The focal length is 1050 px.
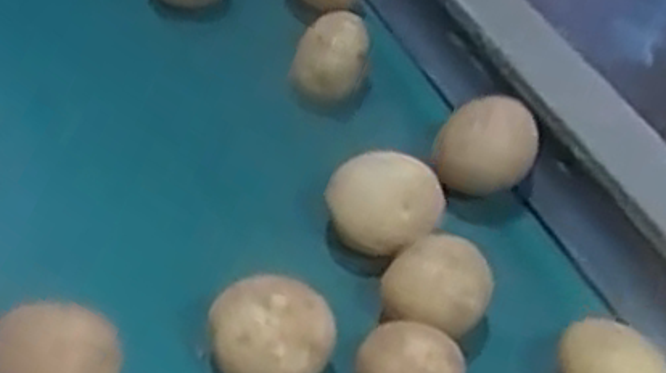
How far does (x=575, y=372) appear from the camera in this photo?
1.531ft

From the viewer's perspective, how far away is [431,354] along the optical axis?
0.46 m

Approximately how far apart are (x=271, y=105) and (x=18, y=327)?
0.811 ft

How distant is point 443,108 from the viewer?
2.109 ft

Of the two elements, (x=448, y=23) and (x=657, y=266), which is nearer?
(x=657, y=266)

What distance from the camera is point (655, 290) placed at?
0.53 m

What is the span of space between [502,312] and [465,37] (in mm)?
181

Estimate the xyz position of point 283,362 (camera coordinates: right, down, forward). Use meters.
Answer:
(-0.021, 0.076, 0.452)

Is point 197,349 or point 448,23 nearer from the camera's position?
point 197,349

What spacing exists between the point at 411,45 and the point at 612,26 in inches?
18.07

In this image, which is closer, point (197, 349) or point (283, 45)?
point (197, 349)

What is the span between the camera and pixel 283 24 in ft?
2.23

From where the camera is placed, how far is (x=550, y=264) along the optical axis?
0.57 metres

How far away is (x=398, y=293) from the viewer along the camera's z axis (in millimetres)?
492

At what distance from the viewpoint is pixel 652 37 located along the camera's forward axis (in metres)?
1.06

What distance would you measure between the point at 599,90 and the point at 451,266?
6.19 inches

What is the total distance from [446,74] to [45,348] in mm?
315

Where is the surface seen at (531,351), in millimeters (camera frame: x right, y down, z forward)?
(95, 79, 516)

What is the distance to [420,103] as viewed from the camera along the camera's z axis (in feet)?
2.17

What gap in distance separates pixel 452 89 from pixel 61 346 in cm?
30.4

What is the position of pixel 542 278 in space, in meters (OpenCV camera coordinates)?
(0.110, 0.049, 0.568)
